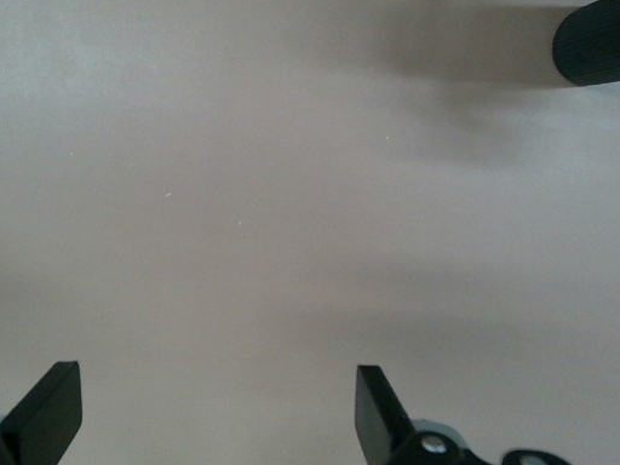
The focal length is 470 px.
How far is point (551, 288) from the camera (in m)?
0.621
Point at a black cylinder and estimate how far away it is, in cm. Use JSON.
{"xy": [596, 35], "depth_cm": 49.5}
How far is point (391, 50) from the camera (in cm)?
57.3
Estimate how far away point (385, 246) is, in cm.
60.9
